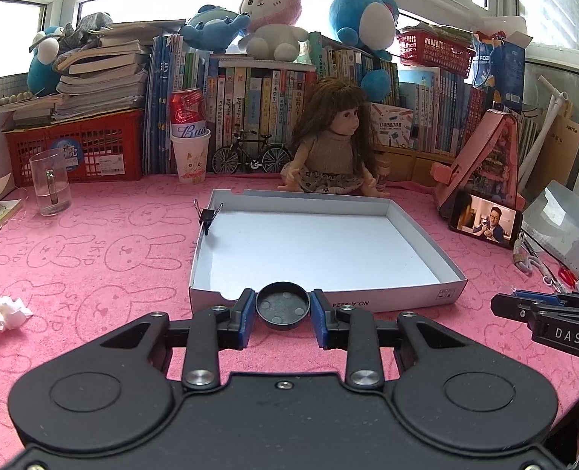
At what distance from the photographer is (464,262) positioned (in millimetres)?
387

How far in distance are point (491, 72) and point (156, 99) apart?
90.6cm

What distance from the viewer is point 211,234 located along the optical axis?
366 mm

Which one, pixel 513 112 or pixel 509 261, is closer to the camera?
pixel 509 261

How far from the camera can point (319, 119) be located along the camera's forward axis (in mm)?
475

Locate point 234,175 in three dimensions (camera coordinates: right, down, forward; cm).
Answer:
(-11.6, -12.4, 57.7)

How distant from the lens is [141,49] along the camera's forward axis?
406 mm

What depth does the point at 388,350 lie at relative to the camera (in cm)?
23.7

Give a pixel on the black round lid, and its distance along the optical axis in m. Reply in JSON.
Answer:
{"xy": [282, 306], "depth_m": 0.162}

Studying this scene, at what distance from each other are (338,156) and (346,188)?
0.064 m

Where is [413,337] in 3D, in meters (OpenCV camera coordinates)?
(0.039, 0.032, 0.079)

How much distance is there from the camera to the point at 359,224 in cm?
45.0

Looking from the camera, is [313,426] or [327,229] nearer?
[313,426]

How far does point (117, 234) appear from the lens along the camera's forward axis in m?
0.345

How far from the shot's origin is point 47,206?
1.161 feet

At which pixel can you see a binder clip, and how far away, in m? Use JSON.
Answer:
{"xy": [208, 218], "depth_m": 0.340}

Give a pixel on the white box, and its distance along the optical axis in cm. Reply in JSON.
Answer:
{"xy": [452, 288], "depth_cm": 28.3}

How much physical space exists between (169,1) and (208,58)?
1.099 feet

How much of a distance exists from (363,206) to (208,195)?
0.275 m

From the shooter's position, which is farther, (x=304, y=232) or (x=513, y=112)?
(x=513, y=112)
